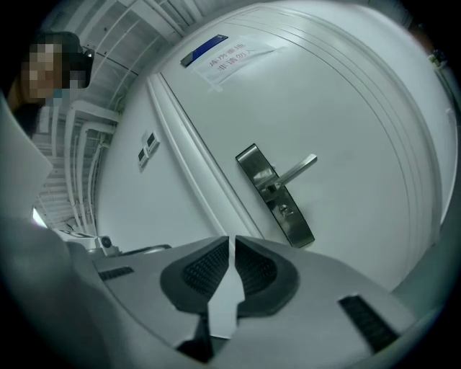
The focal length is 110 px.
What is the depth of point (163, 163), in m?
0.422
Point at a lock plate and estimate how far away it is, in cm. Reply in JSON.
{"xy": [252, 161], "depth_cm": 29.2}
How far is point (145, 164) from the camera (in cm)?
47.4
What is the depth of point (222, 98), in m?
0.321
